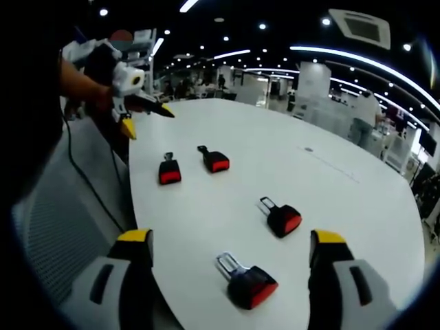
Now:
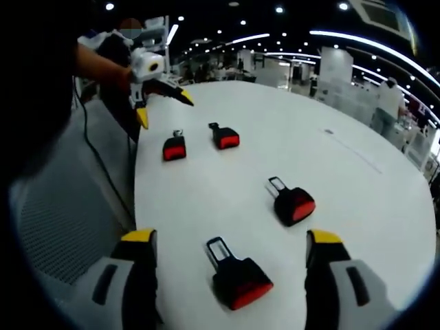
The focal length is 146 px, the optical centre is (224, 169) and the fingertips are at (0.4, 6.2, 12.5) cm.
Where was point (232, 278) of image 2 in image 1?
[244, 283]
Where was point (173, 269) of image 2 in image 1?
[189, 284]
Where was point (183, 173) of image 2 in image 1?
[181, 196]
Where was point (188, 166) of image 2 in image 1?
[184, 189]
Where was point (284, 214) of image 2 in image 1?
[276, 227]
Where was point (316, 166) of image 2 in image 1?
[299, 184]
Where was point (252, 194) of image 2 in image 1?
[246, 213]
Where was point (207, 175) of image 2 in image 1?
[204, 198]
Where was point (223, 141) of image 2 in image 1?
[215, 165]
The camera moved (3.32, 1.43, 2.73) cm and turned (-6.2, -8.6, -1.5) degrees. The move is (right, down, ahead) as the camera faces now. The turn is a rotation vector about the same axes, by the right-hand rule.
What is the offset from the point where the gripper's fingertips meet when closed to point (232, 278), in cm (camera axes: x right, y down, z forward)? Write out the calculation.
Same point in image 1: (244, 283)
Lens distortion: too large to triangulate
Estimated depth: about 10.8 cm
Right of the camera: about 0.7 cm
Down from the camera: about 10.2 cm
Offset = (right, down, depth) - fingertips = (0.7, 10.2, 10.8) - (0.4, 6.2, 12.5) = (0.3, 4.0, -1.7) cm
If I closed now, would that point be between the fingertips? no
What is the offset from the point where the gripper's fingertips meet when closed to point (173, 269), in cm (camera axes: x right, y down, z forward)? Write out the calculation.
Same point in image 1: (189, 284)
Lens distortion: large, but it has little effect on this depth
Corrected for the turn = (189, 284) rotated by (6.2, 8.6, 1.5) degrees = (211, 257)
Shift in x = 211 - 173 = 38 px
Pixels from centre = 211 - 224 = -13 px
Depth = (focal length * move right - pixels from centre * move ahead) / shift = (146 * 3.32 - (-13) * 2.73) / 38 = (484.72 - (-35.49)) / 38 = 520.21 / 38 = 13.7 cm
Right of the camera: about -6.1 cm
Down from the camera: about 12.1 cm
Offset = (right, down, depth) - fingertips = (-6.1, 12.1, 13.7) - (0.4, 6.2, 12.5) = (-6.5, 5.9, 1.2) cm
If I closed now, would that point be between the fingertips? no
